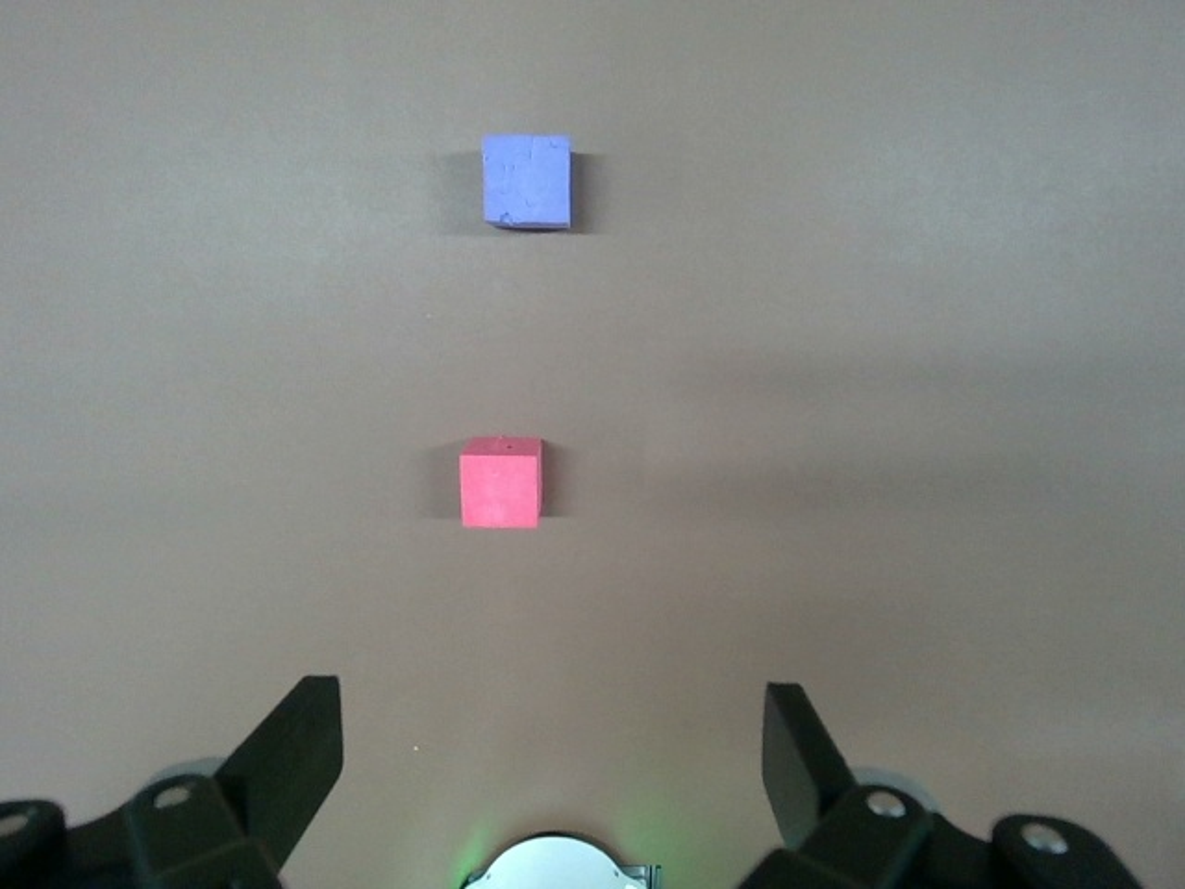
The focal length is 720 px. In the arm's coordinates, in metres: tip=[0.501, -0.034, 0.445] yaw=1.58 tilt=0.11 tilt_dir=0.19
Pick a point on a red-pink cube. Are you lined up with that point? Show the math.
Red-pink cube: pixel (500, 463)
Going straight down, the gripper lands at: (575, 421)
Error right in the image ~ -0.057 m
Error up in the image ~ -0.023 m
Image right, in the arm's axes = (cos(yaw), sin(yaw)) = (cos(1.58), sin(1.58)) = (-0.009, 1.000)
Image up, in the arm's axes = (-sin(yaw), cos(yaw)) = (-1.000, -0.009)
Move = error right * image right + error up * image up = -0.057 * (-0.009, 1.000) + (-0.023) * (-1.000, -0.009) = (0.024, -0.057) m
New position = tip + move = (0.501, -0.034) + (0.024, -0.057) = (0.525, -0.091) m
Distance to move = sqrt(0.024**2 + (-0.057)**2) = 0.062 m
Lined up (within 0.02 m)? 0.062 >= 0.02, so no
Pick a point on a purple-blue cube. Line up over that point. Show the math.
Purple-blue cube: pixel (528, 167)
Going straight down, the gripper lands at: (575, 421)
Error right in the image ~ -0.027 m
Error up in the image ~ 0.191 m
Image right, in the arm's axes = (cos(yaw), sin(yaw)) = (cos(1.58), sin(1.58)) = (-0.009, 1.000)
Image up, in the arm's axes = (-sin(yaw), cos(yaw)) = (-1.000, -0.009)
Move = error right * image right + error up * image up = -0.027 * (-0.009, 1.000) + 0.191 * (-1.000, -0.009) = (-0.191, -0.029) m
New position = tip + move = (0.501, -0.034) + (-0.191, -0.029) = (0.310, -0.063) m
Distance to move = sqrt((-0.191)**2 + (-0.029)**2) = 0.193 m
Lined up before moving (within 0.02 m)? 0.193 >= 0.02, so no
